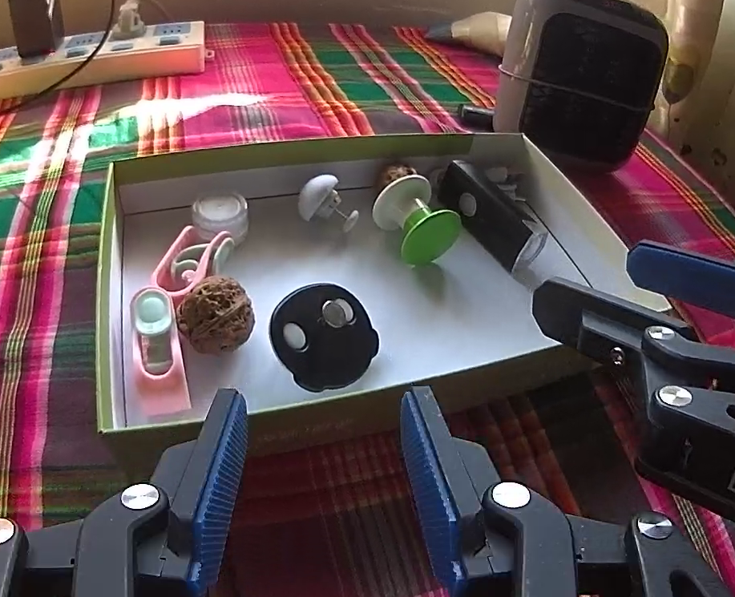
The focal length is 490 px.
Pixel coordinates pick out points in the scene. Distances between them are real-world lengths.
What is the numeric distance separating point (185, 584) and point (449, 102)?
1.310ft

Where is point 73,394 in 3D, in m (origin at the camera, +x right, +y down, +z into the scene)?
(-0.115, 0.040, 0.168)

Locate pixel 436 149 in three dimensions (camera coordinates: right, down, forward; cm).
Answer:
(4.1, -8.5, 27.4)

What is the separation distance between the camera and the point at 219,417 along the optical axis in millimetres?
103

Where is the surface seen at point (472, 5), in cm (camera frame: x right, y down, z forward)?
(14.9, -38.7, 56.7)

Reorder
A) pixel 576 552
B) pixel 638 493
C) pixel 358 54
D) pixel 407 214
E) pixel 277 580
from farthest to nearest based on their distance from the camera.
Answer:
1. pixel 358 54
2. pixel 407 214
3. pixel 638 493
4. pixel 277 580
5. pixel 576 552

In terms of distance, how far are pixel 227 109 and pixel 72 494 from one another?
27.0 centimetres

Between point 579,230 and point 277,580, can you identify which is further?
point 579,230

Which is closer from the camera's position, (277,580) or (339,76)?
(277,580)

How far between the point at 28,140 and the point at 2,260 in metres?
0.127

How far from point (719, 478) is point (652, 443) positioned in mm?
17

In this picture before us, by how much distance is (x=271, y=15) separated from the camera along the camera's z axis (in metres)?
0.519

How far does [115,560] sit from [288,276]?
17.3 centimetres

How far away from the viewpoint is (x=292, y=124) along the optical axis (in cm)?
31.7

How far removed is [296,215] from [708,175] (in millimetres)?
921

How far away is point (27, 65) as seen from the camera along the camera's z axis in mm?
310

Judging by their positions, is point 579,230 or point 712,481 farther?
point 579,230

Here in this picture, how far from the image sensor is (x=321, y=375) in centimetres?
17.7

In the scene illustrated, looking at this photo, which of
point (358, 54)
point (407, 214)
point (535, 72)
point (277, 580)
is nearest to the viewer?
point (277, 580)

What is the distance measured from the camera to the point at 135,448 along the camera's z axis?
136 millimetres

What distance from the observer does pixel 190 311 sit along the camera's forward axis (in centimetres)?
17.2

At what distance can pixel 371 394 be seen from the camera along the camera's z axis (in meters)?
0.153

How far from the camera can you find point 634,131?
0.307m
